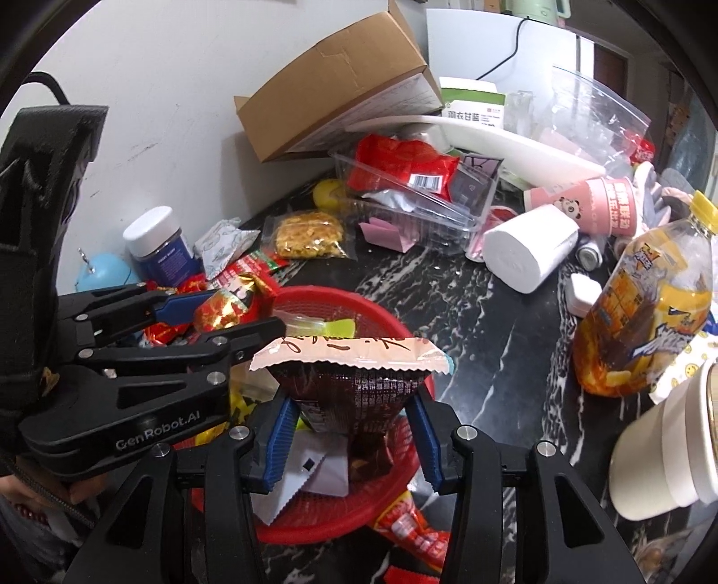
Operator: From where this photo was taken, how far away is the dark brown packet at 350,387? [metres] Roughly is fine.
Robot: 0.09
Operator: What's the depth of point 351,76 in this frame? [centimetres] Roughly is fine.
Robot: 21
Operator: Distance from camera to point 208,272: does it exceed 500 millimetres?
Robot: No.
